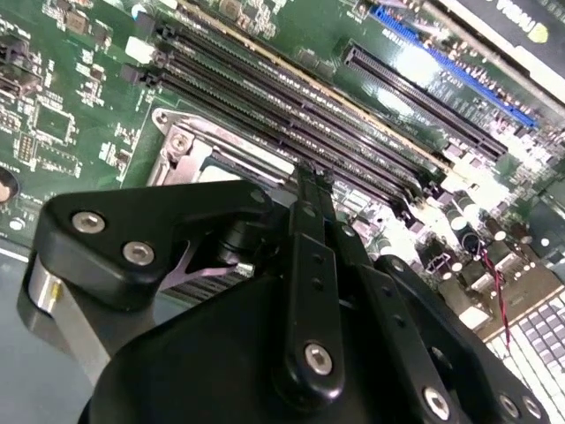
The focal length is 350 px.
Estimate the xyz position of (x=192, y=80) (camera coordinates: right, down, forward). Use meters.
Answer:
(-0.039, -0.057, 0.154)

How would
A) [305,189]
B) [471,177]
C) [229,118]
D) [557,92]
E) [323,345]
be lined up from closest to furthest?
[323,345]
[557,92]
[305,189]
[229,118]
[471,177]

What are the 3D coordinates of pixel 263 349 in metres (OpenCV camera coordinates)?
(-0.003, 0.027, 0.068)

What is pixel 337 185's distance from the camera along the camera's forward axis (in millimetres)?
183

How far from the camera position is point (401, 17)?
0.113m

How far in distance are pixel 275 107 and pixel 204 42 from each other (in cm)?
4.0

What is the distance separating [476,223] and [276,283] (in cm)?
15.7

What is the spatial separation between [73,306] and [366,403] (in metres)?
0.060

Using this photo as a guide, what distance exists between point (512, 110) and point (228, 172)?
0.131m

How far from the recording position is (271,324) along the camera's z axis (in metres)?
0.074

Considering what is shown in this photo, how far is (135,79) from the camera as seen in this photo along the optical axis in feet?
0.450

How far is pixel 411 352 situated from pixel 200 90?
13.2 cm

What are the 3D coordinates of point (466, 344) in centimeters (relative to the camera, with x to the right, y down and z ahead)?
(4.8, 3.5, 9.1)

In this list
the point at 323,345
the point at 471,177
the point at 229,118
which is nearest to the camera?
the point at 323,345

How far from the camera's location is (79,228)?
0.069 meters

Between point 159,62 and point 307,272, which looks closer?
point 307,272

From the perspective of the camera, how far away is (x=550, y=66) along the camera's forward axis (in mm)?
85

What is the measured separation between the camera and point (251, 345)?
67mm

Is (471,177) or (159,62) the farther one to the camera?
(471,177)

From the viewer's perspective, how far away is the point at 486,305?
203 mm

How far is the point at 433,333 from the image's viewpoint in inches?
3.82

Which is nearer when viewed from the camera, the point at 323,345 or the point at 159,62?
the point at 323,345
